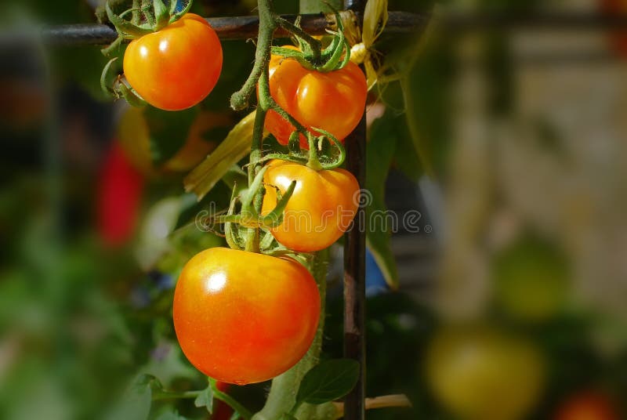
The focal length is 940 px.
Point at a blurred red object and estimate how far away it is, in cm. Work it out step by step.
Pixel: (117, 197)
Opposite edges: (116, 246), (118, 143)
Span in pixels = sqrt((118 - 116)^2 + (246 - 143)^2) = 103 px
Real span: about 6.5 cm
Depth = focal length * real span / span in pixels = 940 * 6.5 / 103 = 59.3 cm
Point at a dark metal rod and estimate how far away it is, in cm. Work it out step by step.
Pixel: (220, 27)
Opposite edges: (41, 34), (424, 21)
Span in pixels = sqrt((424 - 41)^2 + (34 - 21)^2) = 383 px
Real span: about 15.7 cm
Depth = focal length * real span / span in pixels = 940 * 15.7 / 383 = 38.5 cm
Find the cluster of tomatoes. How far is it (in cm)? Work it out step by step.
Pixel: (318, 211)
Opposite edges: (199, 16), (265, 380)
Span in pixels = sqrt((265 - 199)^2 + (380 - 16)^2) = 370 px
Real span: about 13.3 cm
Depth = focal length * real span / span in pixels = 940 * 13.3 / 370 = 33.8 cm
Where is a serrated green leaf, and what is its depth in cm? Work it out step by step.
Pixel: (377, 193)
Opposite edges: (383, 114), (391, 287)
Span in pixels = sqrt((391 - 383)^2 + (287 - 114)^2) = 173 px
Real span: about 8.3 cm
Depth = focal length * real span / span in pixels = 940 * 8.3 / 173 = 45.1 cm
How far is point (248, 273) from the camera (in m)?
0.331
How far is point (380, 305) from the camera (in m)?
0.518
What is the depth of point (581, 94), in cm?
22.0
